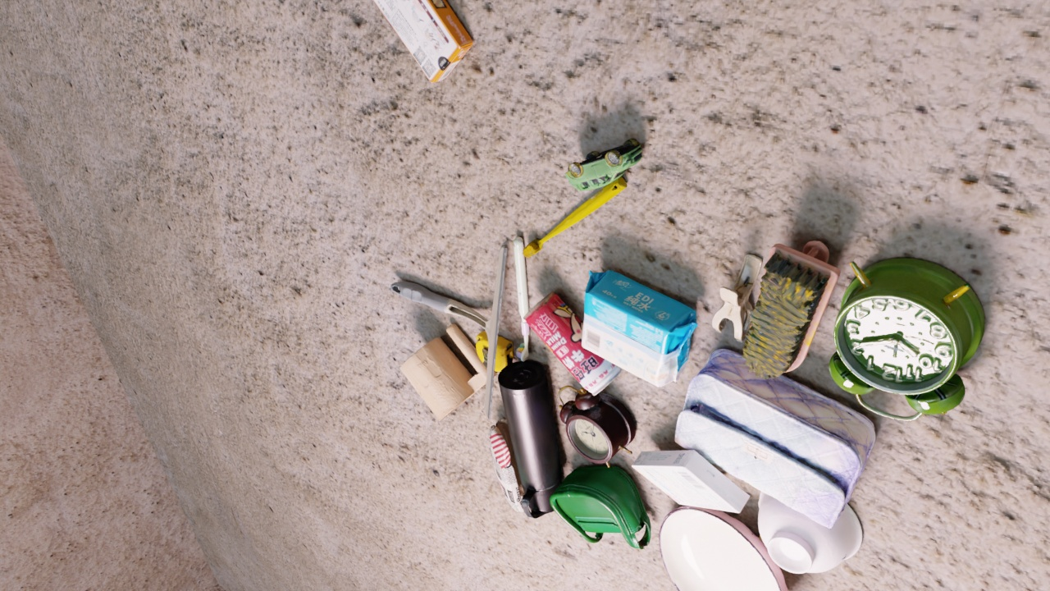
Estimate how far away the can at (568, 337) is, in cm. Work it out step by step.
Opposite edges: (538, 303), (609, 384)
Actual size across the view ~ 13.6 cm
Size in the image = sqrt((609 - 538)**2 + (384 - 303)**2) = 108 px
Focal length ~ 750 px
Distance = focal length * actual size / size in the image = 750 * 13.6 / 108 = 94.4 cm
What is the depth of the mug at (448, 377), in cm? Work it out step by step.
Opposite edges: (417, 394), (475, 348)
Actual size across the view ~ 11.3 cm
Size in the image = sqrt((475 - 417)**2 + (394 - 348)**2) = 74 px
Distance = focal length * actual size / size in the image = 750 * 11.3 / 74 = 114.5 cm
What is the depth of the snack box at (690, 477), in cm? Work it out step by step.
Opposite edges: (656, 450), (738, 513)
Actual size across the view ~ 12.4 cm
Size in the image = sqrt((738 - 656)**2 + (513 - 450)**2) = 103 px
Distance = focal length * actual size / size in the image = 750 * 12.4 / 103 = 90.3 cm
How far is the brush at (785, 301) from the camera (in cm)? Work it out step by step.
Opposite edges: (813, 241), (758, 376)
Actual size across the view ~ 13.9 cm
Size in the image = sqrt((813 - 758)**2 + (376 - 241)**2) = 146 px
Distance = focal length * actual size / size in the image = 750 * 13.9 / 146 = 71.4 cm
